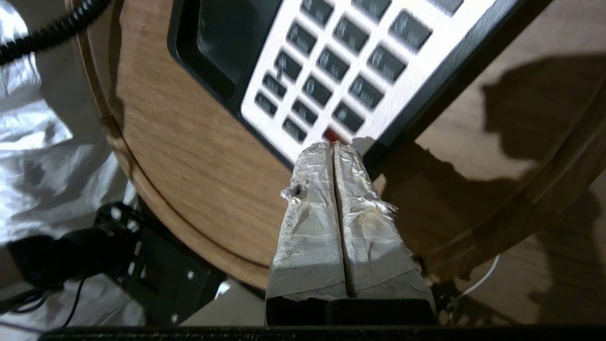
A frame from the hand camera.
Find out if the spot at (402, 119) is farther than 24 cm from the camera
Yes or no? No
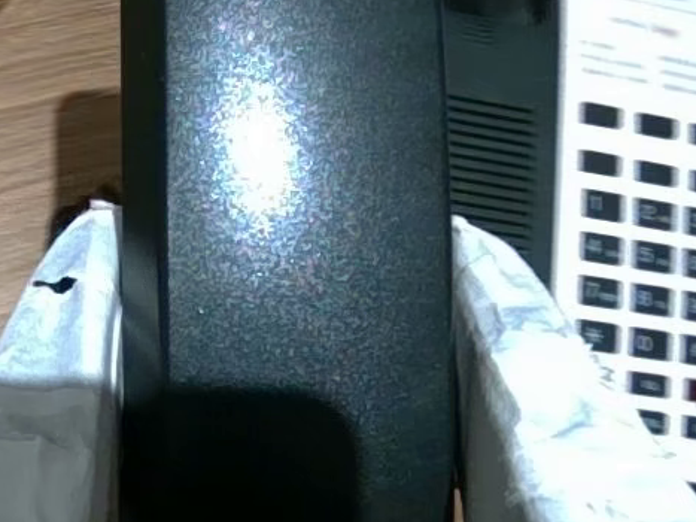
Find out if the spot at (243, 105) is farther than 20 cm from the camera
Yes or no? No
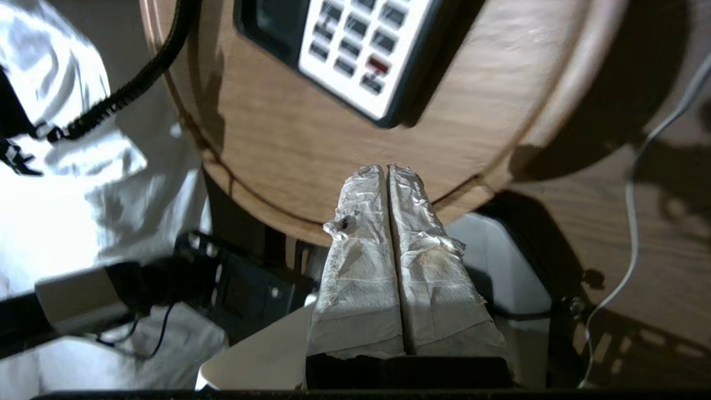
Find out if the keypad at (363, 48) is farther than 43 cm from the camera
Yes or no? No
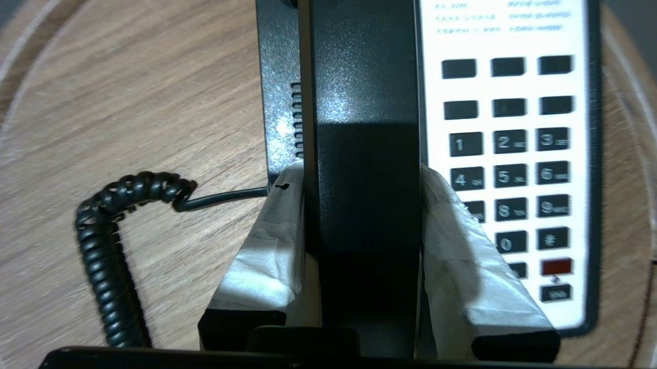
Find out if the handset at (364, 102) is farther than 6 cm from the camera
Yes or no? Yes
